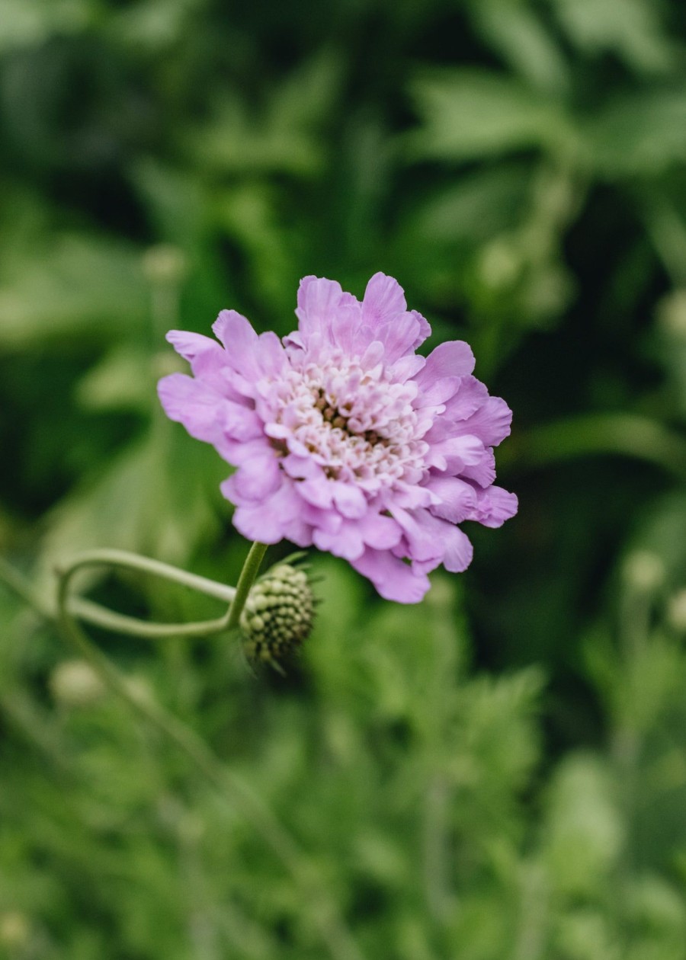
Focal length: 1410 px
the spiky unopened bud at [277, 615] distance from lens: 22.3 centimetres.
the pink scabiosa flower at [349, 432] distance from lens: 21.4 centimetres.
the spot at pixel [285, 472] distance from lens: 20.0 centimetres.
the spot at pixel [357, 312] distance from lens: 21.3 centimetres.
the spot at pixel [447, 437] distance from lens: 21.2 centimetres.
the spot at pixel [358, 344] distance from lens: 21.4 centimetres.
